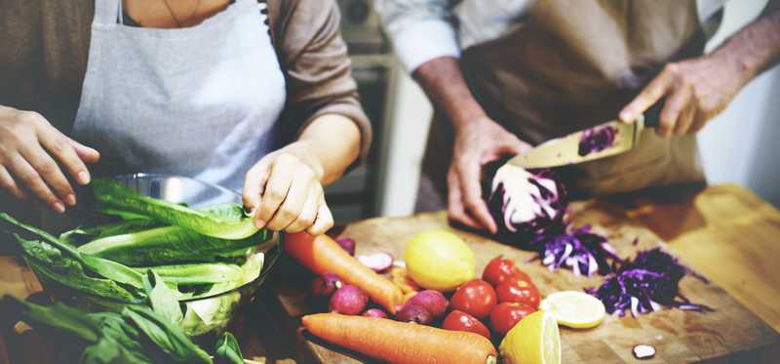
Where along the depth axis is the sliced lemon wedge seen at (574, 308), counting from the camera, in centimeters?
108.2 cm

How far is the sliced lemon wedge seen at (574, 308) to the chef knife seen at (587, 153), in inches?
9.8 in

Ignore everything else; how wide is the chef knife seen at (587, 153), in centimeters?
3.9 cm

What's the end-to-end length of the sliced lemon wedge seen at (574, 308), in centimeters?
7.2 cm

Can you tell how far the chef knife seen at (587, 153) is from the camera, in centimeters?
125.3 cm

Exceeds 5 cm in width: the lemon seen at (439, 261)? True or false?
true

